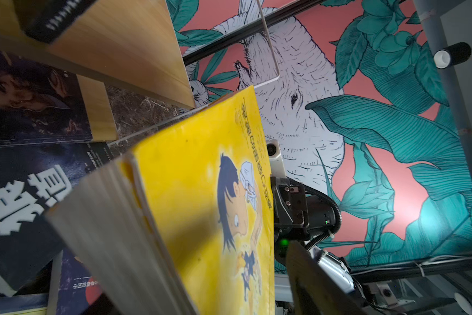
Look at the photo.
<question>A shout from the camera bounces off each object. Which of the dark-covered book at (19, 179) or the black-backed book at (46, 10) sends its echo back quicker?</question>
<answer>the black-backed book</answer>
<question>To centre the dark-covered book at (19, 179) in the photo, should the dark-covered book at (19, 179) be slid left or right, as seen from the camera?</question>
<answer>right</answer>
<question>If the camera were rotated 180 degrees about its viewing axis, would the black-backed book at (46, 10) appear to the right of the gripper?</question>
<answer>yes</answer>
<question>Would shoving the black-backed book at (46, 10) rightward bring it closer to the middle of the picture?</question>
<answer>yes</answer>
